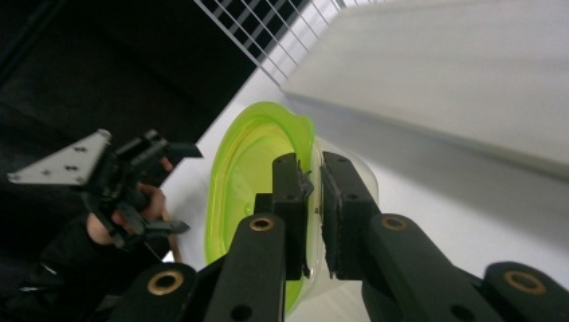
Pixel [232, 91] is further than pixel [498, 75] by how much?
1096 millimetres.
In this picture, how far from the camera is pixel [443, 50]?
252 millimetres.
Is pixel [44, 137] out past 2000 millimetres from the camera? Reply YES or NO.
NO.
Is pixel [401, 66] less than 180 millimetres away from where the picture was taken? Reply YES or NO.
NO.
Can you tell me whether pixel [538, 36] or pixel [392, 22] is closer to the camera?
Pixel [538, 36].
Give me the direct distance from pixel [392, 22] to pixel [443, 50].
93 millimetres.
Compute the norm of the vector from pixel [401, 66] to pixel [498, 75].
86 millimetres.
